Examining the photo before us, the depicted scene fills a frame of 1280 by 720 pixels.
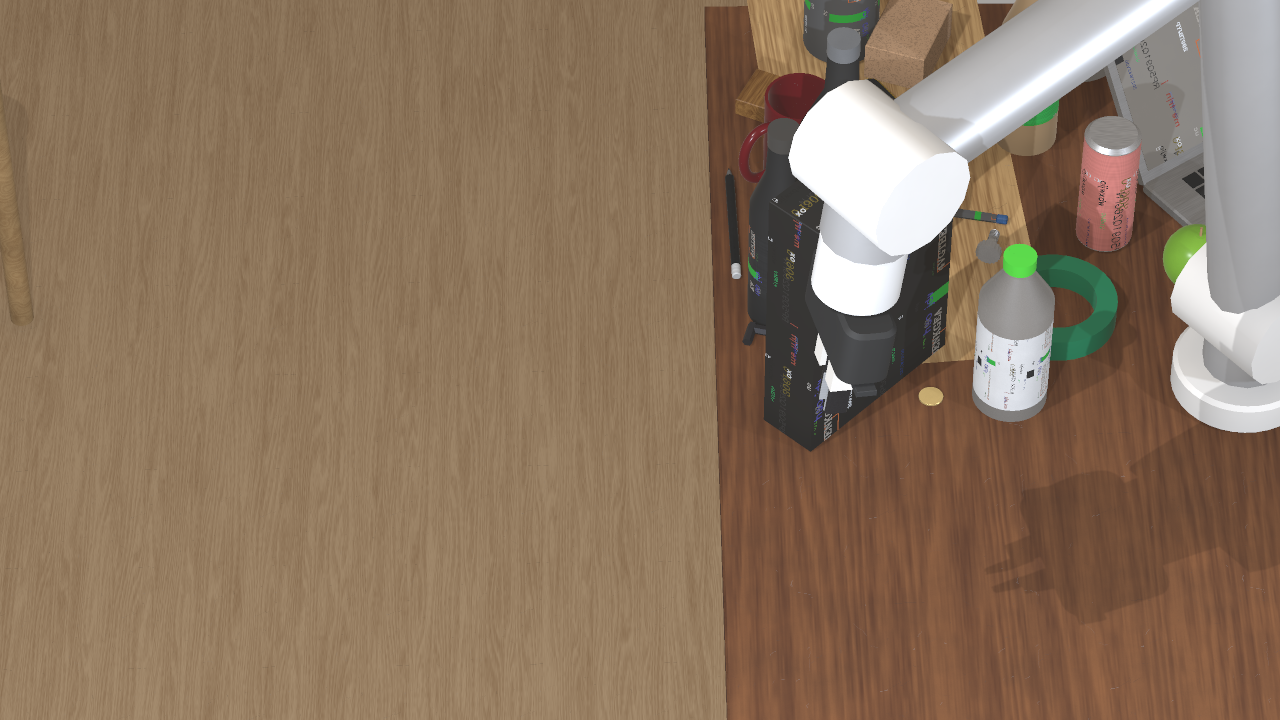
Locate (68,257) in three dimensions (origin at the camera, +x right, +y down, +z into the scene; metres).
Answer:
(-0.697, -0.125, 5.620)

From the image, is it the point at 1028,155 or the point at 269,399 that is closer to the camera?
the point at 1028,155

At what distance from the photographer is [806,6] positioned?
177.16 inches

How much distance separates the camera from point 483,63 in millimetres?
5856

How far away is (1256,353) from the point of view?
410.3 cm

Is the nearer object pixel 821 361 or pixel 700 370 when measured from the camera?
pixel 821 361

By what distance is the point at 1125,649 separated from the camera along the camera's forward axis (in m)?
4.016

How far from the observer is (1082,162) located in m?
4.294

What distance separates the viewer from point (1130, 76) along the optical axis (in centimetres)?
437.0

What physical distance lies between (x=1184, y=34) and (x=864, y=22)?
1.035 feet

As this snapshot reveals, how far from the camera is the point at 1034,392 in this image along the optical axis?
418.2 cm

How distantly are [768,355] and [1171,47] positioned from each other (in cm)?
55.0

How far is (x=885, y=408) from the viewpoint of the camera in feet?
13.823

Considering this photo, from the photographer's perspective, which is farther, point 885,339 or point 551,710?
point 551,710

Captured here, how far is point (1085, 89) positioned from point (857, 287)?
91.2 centimetres

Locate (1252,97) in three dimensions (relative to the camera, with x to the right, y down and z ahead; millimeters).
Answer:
(515, -221, 3878)

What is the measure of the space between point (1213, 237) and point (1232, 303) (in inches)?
3.13
